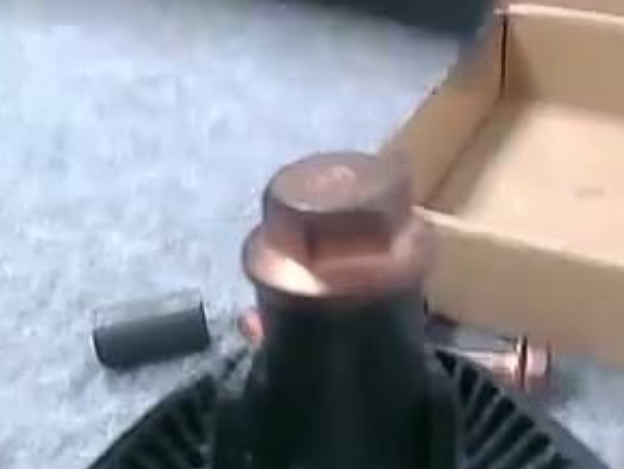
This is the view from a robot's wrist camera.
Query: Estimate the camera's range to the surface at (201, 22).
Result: Around 49.6 cm.
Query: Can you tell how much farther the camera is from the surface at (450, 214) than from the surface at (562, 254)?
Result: Estimated 8.4 cm.
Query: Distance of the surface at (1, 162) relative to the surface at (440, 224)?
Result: The distance is about 20.2 cm.
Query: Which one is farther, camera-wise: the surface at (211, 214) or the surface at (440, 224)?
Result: That's the surface at (211, 214).
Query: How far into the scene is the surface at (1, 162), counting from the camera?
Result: It's about 40.5 cm away.
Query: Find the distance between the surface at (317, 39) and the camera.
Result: 46.9 cm from the camera.
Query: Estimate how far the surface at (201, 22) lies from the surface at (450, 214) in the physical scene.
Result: They're about 20.3 cm apart.
